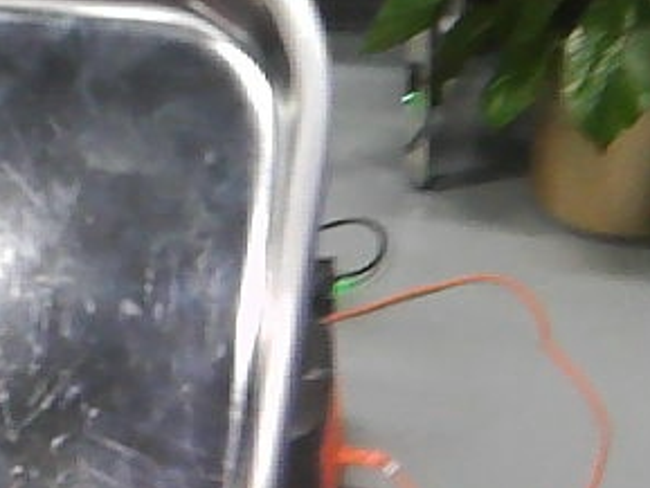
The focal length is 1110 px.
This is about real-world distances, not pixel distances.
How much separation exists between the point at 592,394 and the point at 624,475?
0.451 feet

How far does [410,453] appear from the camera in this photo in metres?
1.50

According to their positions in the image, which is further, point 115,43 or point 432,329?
point 432,329

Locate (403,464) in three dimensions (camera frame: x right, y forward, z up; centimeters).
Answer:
(10.4, 148.2, -29.3)

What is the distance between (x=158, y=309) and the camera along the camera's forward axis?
19.3 centimetres

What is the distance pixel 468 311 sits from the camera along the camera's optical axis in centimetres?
171.0

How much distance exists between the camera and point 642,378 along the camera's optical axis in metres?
1.57

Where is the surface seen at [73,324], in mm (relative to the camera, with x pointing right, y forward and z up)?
(-45, 196, -14)

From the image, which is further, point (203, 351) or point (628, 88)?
point (628, 88)

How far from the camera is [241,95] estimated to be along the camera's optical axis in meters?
0.20

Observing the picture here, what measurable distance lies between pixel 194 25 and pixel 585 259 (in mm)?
1635

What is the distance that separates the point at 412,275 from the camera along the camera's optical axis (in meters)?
1.79

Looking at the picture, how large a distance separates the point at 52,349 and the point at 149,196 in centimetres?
3.3

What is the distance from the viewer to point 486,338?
5.438ft

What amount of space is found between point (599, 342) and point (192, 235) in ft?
4.95

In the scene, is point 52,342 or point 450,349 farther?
point 450,349

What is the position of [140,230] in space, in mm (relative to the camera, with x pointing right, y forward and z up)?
(-33, 200, 3)

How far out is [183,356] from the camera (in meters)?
0.19

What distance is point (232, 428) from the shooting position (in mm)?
183

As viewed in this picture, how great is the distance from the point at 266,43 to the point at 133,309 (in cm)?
5.3

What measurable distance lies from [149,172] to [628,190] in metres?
1.61
